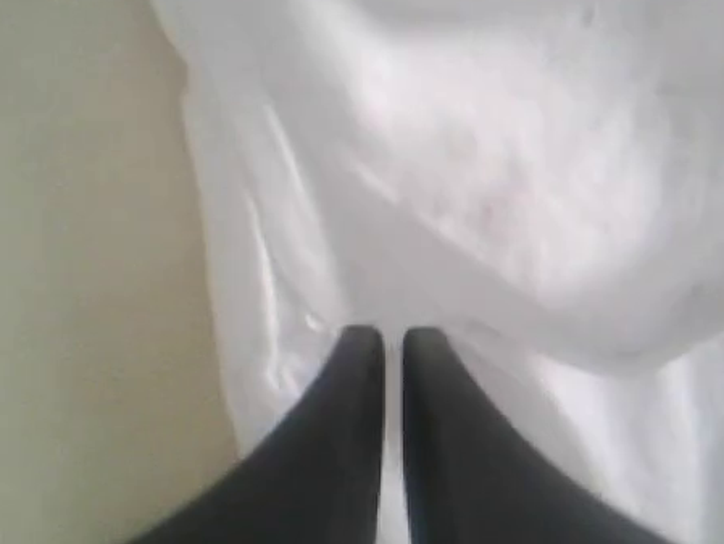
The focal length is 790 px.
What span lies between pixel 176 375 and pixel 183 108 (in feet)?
0.181

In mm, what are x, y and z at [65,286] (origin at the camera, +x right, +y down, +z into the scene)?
(-58, 3, 162)

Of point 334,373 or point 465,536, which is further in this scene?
point 334,373

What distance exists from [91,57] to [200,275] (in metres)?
0.049

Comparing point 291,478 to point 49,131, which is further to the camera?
point 49,131

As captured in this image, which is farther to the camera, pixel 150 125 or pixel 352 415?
pixel 150 125

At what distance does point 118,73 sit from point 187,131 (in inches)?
0.68

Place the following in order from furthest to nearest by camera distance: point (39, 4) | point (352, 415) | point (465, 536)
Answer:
point (39, 4) > point (352, 415) > point (465, 536)

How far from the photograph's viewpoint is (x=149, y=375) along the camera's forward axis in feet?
0.549

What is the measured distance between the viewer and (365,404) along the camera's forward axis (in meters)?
0.094

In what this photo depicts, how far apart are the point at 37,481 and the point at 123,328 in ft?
0.108

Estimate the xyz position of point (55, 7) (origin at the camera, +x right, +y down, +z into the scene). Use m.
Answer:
(-0.060, -0.052, 0.157)

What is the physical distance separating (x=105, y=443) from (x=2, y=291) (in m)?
0.036

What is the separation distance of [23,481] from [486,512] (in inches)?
4.78

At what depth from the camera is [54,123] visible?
0.159 m

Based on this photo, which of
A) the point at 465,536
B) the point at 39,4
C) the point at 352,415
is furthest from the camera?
the point at 39,4

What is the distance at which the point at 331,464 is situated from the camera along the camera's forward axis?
0.263 ft

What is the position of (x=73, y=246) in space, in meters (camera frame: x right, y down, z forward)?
(-0.057, -0.005, 0.162)

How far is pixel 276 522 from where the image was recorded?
0.225 feet

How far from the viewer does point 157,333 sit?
0.167m

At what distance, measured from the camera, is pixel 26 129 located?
6.19 inches

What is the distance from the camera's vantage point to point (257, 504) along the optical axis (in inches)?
2.84

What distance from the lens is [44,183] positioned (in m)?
0.159
